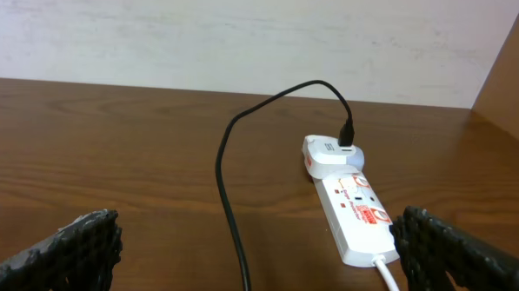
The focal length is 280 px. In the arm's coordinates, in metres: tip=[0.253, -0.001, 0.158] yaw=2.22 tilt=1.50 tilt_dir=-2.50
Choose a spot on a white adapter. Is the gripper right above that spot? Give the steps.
White adapter: at (360, 221)
Where the gripper would land: below the picture
Offset right in the picture: about 0.126 m
Offset up in the picture: about 0.154 m
Picture right, in the arm's axes = (cos(yaw), sin(yaw)) = (cos(2.22), sin(2.22)) = (-0.605, 0.797)
Picture up, in the arm's axes = (-sin(yaw), cos(yaw)) = (-0.797, -0.605)
Move = offset right * picture right + offset up * picture up = 0.126 * (-0.605, 0.797) + 0.154 * (-0.797, -0.605) = (-0.199, 0.007) m
New position = tip + move = (0.253, -0.001) + (-0.199, 0.007) = (0.054, 0.006) m
Distance to move = sqrt((-0.199)^2 + 0.007^2) = 0.199 m
Lined up (within 0.02 m)? 0.199 >= 0.02, so no
